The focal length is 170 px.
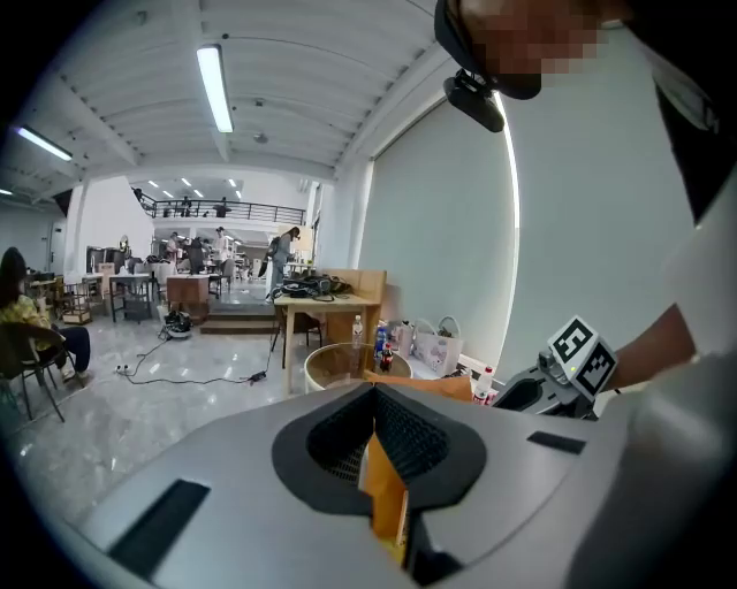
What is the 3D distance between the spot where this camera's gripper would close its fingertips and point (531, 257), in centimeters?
91.7

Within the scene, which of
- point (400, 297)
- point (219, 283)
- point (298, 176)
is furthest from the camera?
point (219, 283)

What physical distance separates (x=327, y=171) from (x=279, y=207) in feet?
8.913

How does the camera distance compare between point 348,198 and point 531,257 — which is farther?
point 348,198

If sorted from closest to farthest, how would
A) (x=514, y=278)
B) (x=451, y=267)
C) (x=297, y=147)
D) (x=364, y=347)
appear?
(x=514, y=278)
(x=451, y=267)
(x=364, y=347)
(x=297, y=147)

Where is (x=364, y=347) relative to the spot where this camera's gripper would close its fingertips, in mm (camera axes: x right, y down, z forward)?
(-56, 320, 1100)

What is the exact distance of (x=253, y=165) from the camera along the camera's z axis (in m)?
2.102

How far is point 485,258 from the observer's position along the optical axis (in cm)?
85.1

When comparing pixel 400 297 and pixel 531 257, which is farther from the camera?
pixel 400 297

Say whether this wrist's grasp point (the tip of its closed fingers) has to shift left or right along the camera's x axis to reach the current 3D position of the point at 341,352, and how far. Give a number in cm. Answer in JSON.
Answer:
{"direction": "left", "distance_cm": 21.7}

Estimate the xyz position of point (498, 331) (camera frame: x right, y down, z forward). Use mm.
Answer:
(674, 193, 801)

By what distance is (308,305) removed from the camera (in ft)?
3.704

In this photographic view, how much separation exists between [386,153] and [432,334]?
79.22 inches

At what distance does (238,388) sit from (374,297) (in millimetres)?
1348

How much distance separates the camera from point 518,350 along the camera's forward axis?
26.15 inches

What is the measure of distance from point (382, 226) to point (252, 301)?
2.784m

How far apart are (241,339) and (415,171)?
268.5 cm

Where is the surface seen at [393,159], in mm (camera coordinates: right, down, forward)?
(236, -1469, 1587)

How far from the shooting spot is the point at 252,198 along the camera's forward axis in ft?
13.214

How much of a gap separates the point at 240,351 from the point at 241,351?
1.4 centimetres

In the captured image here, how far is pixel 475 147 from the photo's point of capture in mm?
810

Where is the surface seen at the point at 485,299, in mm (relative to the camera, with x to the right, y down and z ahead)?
(627, 22, 861)

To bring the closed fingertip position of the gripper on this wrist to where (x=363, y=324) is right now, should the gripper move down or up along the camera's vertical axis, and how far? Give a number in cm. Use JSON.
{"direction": "down", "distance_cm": 19.5}

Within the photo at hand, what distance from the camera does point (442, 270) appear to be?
112.0 centimetres

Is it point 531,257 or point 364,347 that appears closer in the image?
point 531,257

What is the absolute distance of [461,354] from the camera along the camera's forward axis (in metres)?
1.023

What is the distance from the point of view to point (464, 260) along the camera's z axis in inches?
38.15
